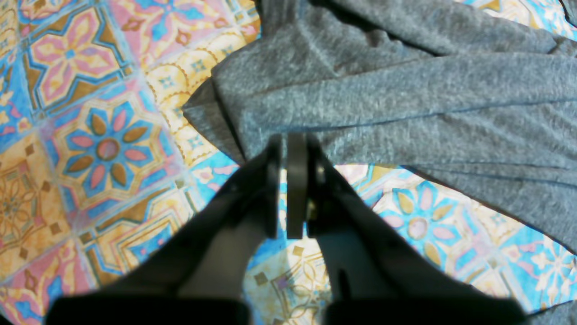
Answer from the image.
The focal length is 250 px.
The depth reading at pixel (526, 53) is 20.1 centimetres.
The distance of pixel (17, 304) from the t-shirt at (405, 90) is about 32.2 centimetres.
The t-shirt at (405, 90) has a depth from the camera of 18.9 centimetres.
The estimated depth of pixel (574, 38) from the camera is 22.2 centimetres.
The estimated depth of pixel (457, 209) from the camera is 19.0 centimetres.
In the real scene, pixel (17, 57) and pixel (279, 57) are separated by 21.9 centimetres, point to point.
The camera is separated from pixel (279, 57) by 19.0 centimetres.
